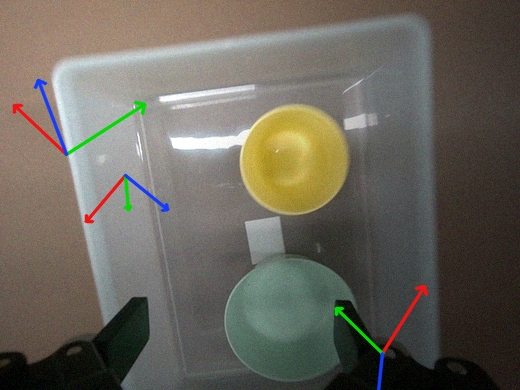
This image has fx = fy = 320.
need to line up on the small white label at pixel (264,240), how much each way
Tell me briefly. It needs 12 mm right and 5 mm up.
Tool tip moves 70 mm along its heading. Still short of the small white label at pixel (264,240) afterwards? yes
